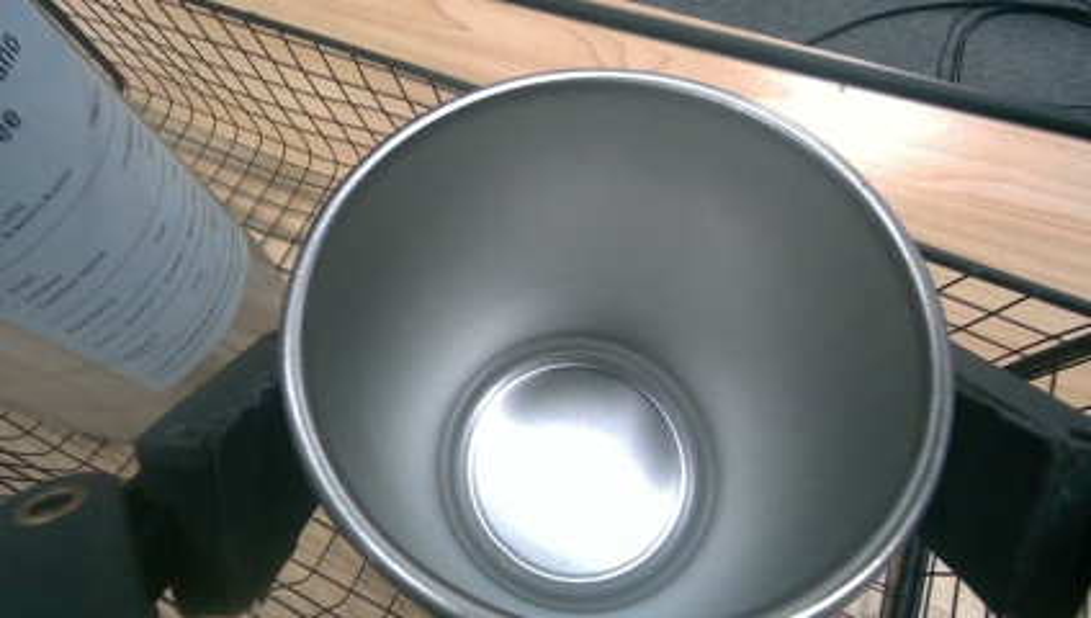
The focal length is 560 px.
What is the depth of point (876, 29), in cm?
115.3
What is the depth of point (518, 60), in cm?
26.1
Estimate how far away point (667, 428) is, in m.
0.114
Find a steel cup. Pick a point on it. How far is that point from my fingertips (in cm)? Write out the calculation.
Where the fingertips would meet: at (588, 341), depth ≈ 11.2 cm
Steel cup: at (605, 258), depth ≈ 10.1 cm
Forward = object depth - fingertip depth = 10.1 - 11.2 = -1.1 cm
Right of the fingertips ≈ 0.2 cm
Down from the fingertips ≈ -1.5 cm
Straight-line distance = sqrt(forward^2 + right^2 + down^2) = sqrt((-1.1)^2 + 0.2^2 + (-1.5)^2) = 1.9 cm
